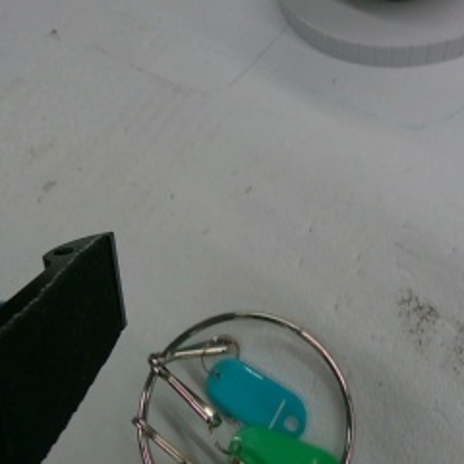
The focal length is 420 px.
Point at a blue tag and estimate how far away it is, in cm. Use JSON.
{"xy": [248, 395], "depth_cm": 18.2}
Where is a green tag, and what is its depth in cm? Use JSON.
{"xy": [269, 443], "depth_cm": 17.2}
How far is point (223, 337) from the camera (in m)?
0.199
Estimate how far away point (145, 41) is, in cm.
30.0
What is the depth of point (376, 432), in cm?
17.3
